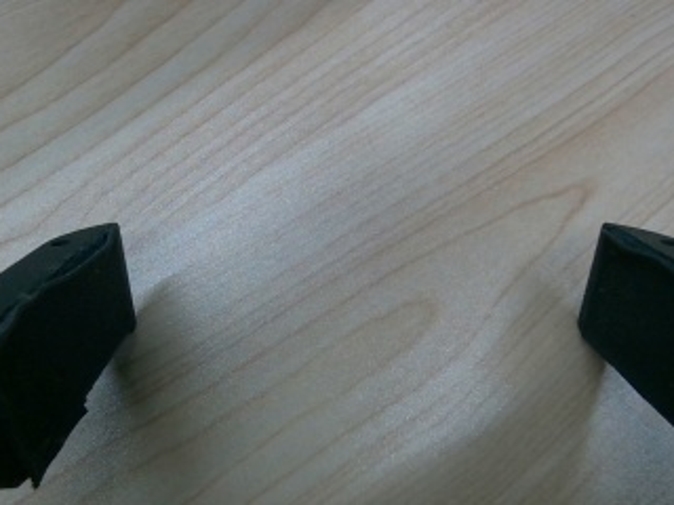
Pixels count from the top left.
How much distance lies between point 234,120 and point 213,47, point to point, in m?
roughly 0.026m
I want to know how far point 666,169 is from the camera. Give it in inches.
roughly 4.5in
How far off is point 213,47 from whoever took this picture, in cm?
roughly 12.4cm
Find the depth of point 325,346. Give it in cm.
roughly 9.6cm
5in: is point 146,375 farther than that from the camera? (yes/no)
no
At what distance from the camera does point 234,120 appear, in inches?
roughly 4.5in
